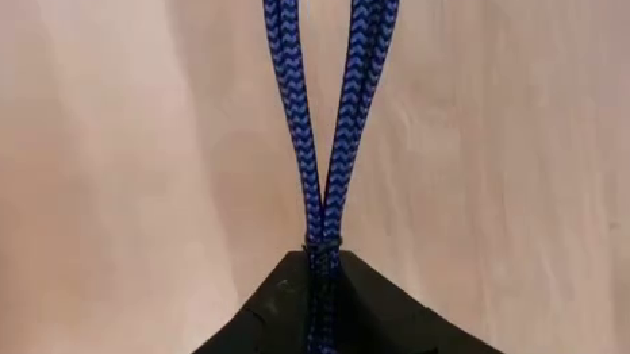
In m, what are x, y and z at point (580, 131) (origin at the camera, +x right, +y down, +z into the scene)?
(0.090, -0.015, 0.157)

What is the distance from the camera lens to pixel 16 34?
0.156m

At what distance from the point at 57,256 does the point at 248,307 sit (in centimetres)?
12.8

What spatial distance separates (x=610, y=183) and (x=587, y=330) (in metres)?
0.054

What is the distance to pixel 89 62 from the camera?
157mm

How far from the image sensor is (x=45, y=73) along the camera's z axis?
0.517 feet

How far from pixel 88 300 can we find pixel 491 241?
0.156 m

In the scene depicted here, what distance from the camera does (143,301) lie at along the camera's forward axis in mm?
165

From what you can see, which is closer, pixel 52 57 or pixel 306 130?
pixel 306 130

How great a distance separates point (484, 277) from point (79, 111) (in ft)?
0.532

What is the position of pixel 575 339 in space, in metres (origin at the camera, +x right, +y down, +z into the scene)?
(0.095, 0.060, 0.165)

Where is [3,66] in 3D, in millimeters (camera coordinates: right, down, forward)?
(-118, -42, 157)

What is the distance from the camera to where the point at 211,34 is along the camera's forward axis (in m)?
0.155

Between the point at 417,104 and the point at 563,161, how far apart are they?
0.177ft

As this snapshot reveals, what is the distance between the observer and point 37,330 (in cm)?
16.7

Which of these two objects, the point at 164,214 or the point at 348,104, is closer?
the point at 348,104

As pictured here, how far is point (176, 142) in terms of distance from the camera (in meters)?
0.159

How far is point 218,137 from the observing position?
0.159m

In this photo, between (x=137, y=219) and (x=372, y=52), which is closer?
(x=372, y=52)

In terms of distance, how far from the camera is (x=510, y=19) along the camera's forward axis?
0.154m
